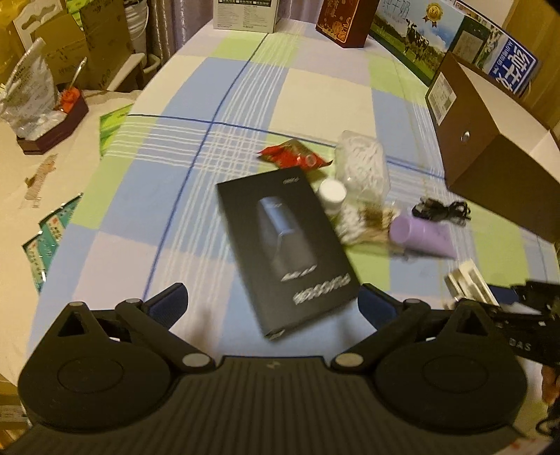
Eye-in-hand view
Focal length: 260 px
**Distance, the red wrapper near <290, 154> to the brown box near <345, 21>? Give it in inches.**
Approx. 16 in.

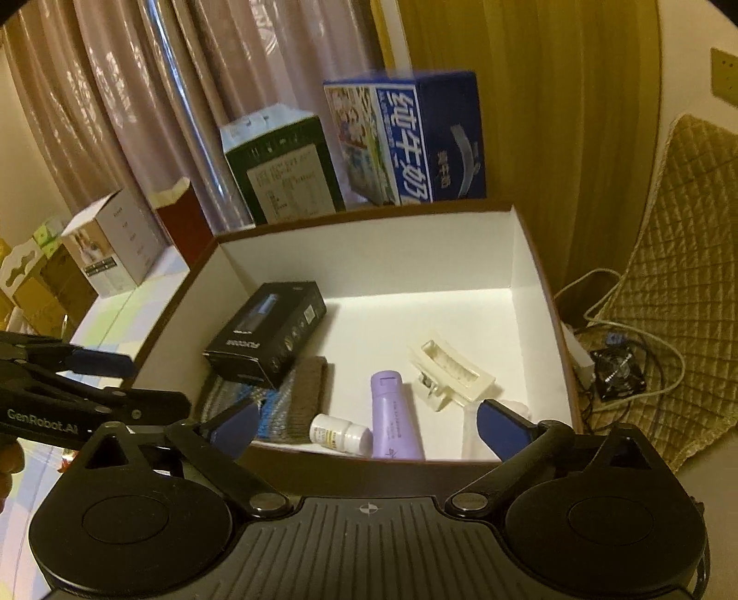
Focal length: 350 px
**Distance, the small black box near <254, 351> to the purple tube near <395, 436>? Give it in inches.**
Approx. 6 in.

